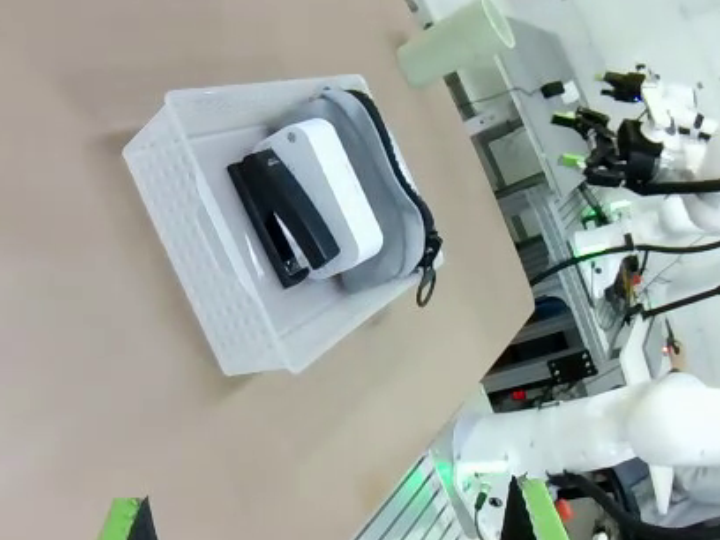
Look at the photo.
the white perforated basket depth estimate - 437 mm
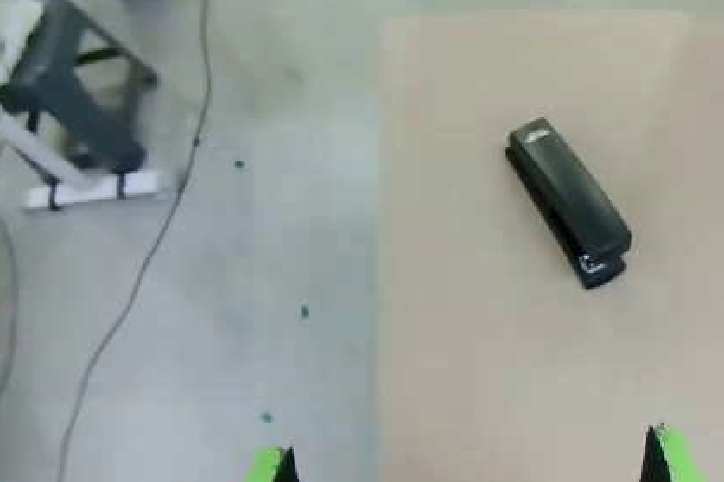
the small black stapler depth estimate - 385 mm
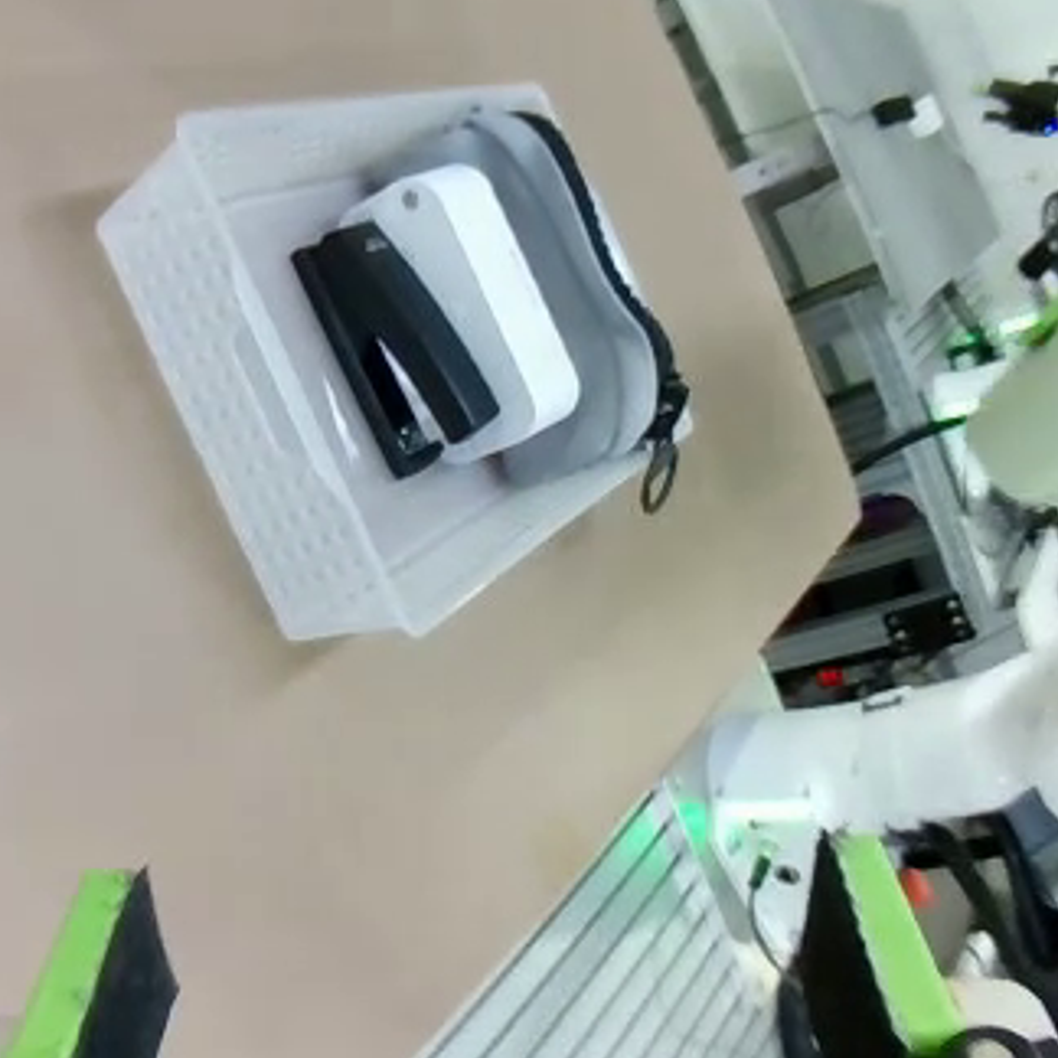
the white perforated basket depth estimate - 434 mm
